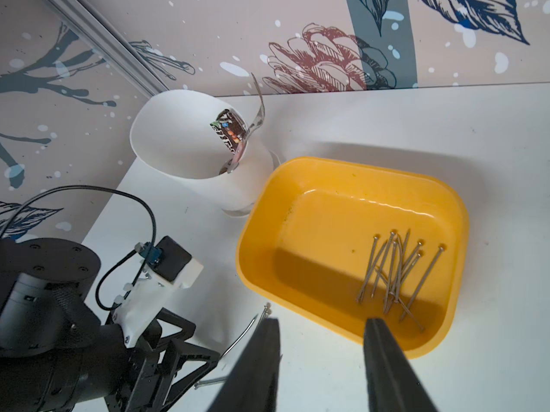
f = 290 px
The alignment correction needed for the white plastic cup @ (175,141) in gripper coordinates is 20 centimetres to the left and 6 centimetres down.
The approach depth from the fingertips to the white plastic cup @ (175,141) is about 31 centimetres.
